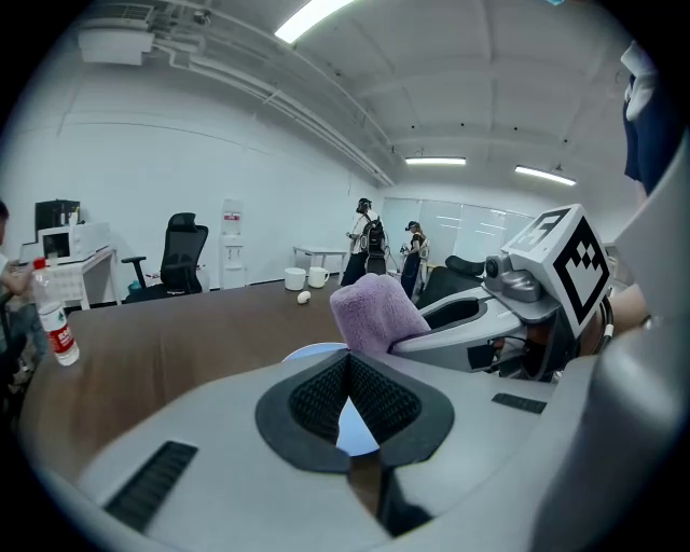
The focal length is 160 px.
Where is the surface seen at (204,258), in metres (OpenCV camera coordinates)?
(-2.087, -0.217, 1.920)

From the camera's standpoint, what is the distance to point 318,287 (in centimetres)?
88.8

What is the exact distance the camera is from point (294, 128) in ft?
8.479

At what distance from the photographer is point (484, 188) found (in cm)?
390.9

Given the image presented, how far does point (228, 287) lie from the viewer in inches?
87.81

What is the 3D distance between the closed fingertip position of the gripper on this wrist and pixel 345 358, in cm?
1.4

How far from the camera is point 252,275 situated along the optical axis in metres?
2.590

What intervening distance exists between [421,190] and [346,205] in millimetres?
2733

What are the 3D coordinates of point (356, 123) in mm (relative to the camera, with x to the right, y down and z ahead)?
(214, -3738, 3214)

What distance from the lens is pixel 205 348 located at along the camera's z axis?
30.0 centimetres

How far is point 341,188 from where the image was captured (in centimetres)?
405.6

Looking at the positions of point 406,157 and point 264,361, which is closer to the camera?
point 264,361

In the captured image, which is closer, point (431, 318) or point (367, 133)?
point (431, 318)

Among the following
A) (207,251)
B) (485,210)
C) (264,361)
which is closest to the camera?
(264,361)

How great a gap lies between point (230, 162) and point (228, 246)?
1.323 m

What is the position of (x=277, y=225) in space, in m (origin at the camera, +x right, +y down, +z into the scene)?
(-1.299, -0.877, 2.823)

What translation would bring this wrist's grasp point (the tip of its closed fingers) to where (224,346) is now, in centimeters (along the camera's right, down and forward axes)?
(-31.4, 13.0, 22.0)

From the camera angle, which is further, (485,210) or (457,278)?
(485,210)

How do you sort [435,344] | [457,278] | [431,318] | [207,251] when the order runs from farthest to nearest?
1. [207,251]
2. [457,278]
3. [431,318]
4. [435,344]

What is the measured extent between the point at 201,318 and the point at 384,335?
569 millimetres

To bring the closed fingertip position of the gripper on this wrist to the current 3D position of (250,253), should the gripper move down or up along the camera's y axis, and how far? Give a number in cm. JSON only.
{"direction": "up", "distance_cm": 37.7}

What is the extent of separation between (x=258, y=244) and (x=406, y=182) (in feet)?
16.932

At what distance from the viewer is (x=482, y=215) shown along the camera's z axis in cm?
405.7

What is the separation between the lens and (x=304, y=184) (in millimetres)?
3129

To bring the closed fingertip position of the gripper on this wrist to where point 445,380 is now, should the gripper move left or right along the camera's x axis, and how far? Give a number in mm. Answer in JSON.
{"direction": "right", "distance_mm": 36}

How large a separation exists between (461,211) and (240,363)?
5.987 m

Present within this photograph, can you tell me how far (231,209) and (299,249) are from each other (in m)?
1.369
